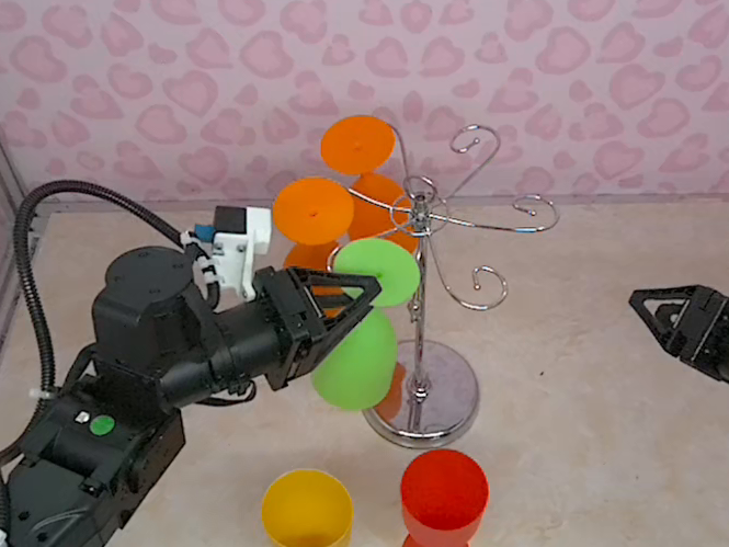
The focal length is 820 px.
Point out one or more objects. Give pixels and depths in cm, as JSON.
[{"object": "red plastic wine glass", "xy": [443, 496], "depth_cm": 76.4}, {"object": "yellow plastic wine glass", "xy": [308, 519], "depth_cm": 79.6}, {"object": "chrome wine glass rack", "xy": [425, 406], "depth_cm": 101.4}]
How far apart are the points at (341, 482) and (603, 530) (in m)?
0.329
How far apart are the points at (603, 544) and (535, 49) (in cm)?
61.3
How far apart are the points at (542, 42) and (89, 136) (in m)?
0.640
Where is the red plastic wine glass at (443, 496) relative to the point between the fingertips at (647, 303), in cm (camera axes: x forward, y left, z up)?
-2.8, 19.9, -17.9
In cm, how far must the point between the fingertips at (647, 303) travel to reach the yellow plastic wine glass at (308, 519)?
38.9
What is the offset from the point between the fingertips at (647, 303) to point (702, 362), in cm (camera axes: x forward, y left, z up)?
-9.7, -1.4, -4.7
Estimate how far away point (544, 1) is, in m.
1.026
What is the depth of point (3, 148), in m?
1.165
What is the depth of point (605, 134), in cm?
117.6
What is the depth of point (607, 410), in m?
1.009
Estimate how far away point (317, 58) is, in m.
1.078
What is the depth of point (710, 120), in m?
1.156
